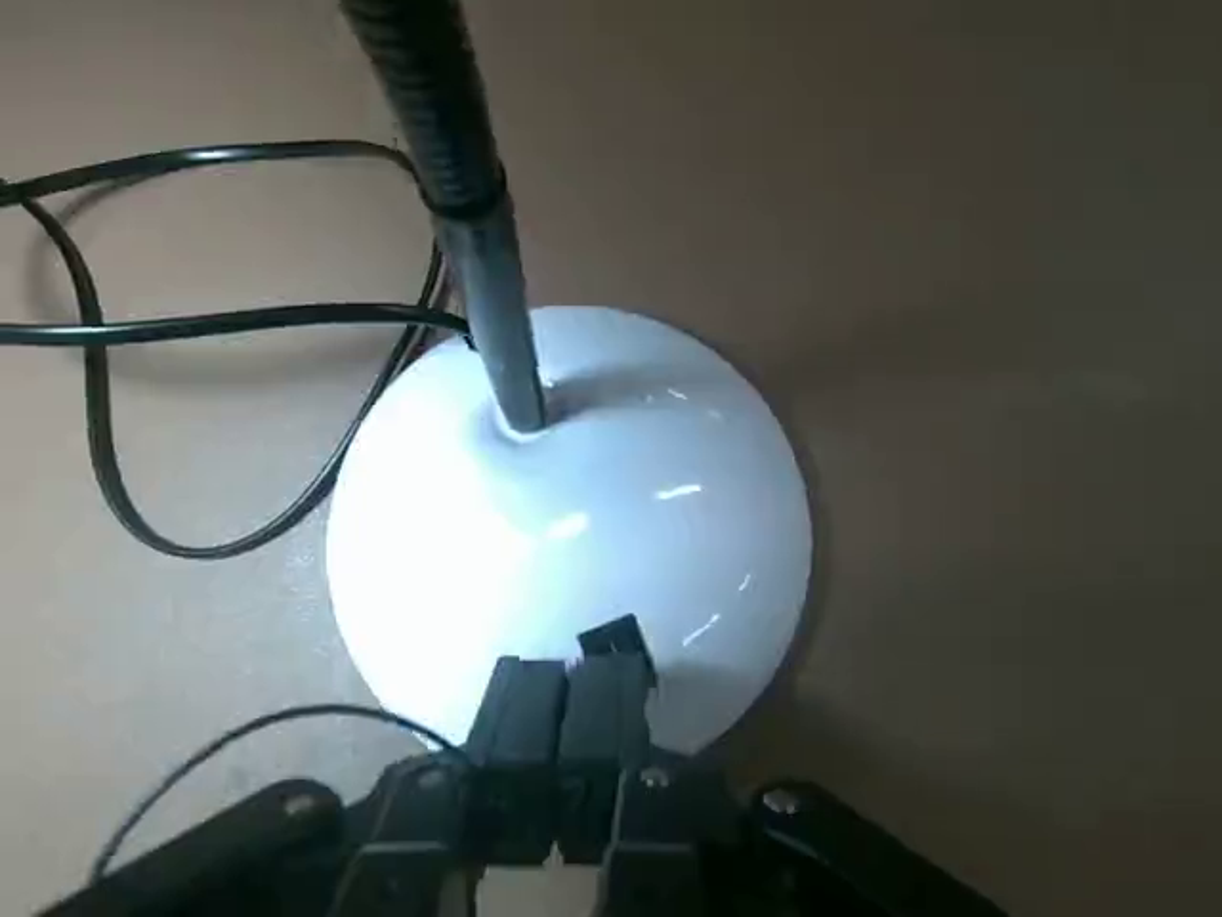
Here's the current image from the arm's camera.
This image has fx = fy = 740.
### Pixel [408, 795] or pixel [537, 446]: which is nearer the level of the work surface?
pixel [537, 446]

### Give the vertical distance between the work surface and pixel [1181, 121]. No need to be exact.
0 in

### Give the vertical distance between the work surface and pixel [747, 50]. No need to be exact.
0 in

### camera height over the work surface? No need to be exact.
9 in

